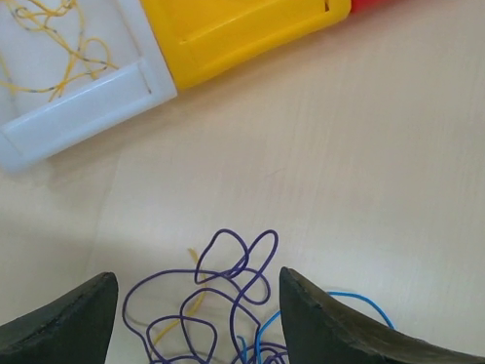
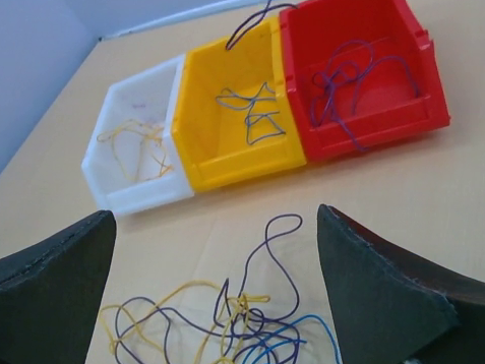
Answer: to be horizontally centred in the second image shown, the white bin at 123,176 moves right.
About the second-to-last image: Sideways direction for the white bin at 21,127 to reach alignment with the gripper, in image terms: right.
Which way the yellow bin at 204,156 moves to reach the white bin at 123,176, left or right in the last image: left.
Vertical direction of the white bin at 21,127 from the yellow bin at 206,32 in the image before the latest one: down
